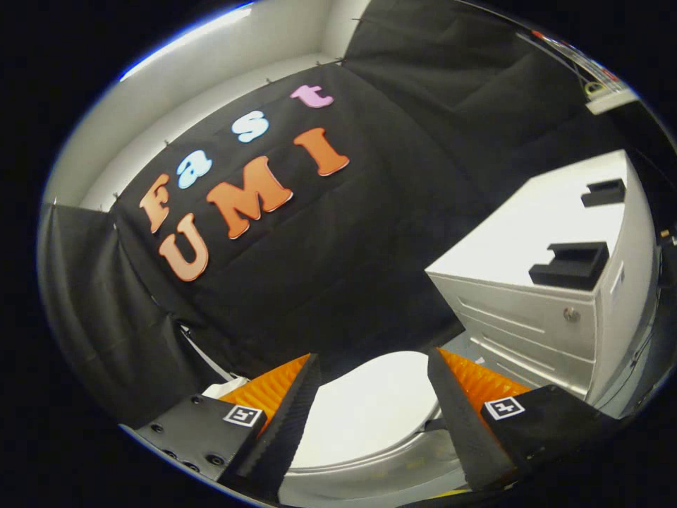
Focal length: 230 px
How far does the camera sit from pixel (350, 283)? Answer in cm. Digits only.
112.3
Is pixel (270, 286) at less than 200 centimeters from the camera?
yes
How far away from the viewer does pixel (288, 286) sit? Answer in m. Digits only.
1.123
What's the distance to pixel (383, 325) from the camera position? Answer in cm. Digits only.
115.5
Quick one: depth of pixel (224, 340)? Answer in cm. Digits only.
118.4
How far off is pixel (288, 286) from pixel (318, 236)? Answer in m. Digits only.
0.323
